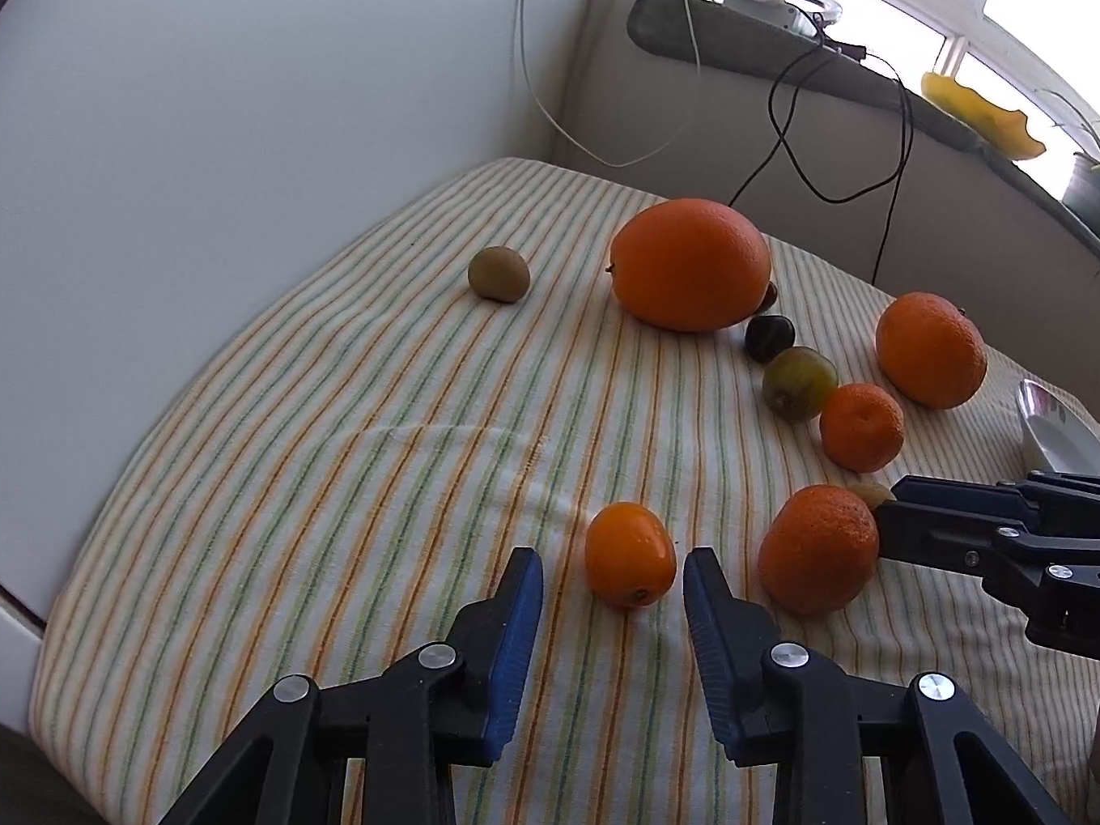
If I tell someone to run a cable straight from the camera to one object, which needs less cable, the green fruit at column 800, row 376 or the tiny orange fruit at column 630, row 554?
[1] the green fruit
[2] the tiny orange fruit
[2]

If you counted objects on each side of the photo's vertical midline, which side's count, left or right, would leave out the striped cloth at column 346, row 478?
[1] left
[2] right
[2]

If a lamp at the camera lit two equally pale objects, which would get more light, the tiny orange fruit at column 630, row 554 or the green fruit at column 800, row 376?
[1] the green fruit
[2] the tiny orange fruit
[2]

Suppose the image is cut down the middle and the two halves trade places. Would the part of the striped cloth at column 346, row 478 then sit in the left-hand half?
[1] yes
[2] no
[2]

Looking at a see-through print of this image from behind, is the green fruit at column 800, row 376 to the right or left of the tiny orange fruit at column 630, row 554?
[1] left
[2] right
[1]

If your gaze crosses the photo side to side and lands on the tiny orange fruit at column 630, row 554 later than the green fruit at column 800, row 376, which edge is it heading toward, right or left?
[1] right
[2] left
[2]

